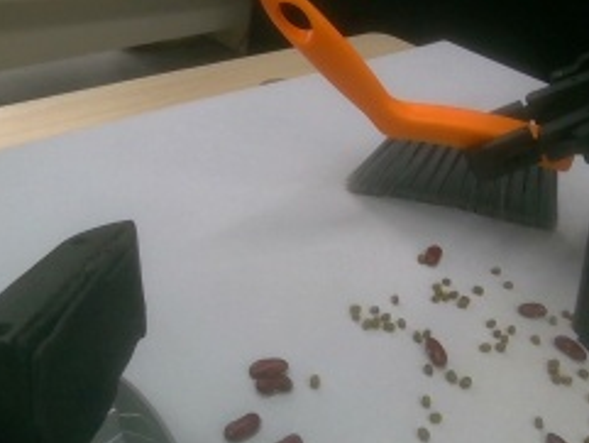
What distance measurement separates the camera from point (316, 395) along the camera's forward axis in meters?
0.24

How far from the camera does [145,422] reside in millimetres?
194

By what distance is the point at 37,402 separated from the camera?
0.06 metres

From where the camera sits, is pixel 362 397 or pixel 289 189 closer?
pixel 362 397

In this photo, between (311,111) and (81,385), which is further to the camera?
(311,111)

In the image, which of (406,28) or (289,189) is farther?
(406,28)

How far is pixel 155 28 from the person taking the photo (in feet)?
5.16

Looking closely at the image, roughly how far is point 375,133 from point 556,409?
25.8 centimetres

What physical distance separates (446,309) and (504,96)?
325 mm

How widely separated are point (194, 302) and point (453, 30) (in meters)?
1.00

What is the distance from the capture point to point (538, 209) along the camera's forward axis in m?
0.37

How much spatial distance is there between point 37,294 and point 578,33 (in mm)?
965

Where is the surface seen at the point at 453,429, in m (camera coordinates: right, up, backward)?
(0.069, -0.090, -0.229)

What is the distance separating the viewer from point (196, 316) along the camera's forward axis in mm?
263

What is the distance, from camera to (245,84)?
529 millimetres

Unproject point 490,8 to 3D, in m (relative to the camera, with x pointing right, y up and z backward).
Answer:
(0.373, 0.406, -0.993)

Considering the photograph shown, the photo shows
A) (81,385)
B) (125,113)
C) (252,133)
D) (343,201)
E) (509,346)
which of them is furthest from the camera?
(125,113)

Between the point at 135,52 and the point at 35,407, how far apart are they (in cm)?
191.5

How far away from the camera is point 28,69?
154.6 cm

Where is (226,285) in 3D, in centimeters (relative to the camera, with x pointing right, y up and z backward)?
(-3.6, -3.3, -28.2)

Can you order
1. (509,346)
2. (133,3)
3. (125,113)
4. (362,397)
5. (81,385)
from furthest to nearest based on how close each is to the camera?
1. (133,3)
2. (125,113)
3. (509,346)
4. (362,397)
5. (81,385)

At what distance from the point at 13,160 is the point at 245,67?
282 mm

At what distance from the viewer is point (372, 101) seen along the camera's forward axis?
0.30m
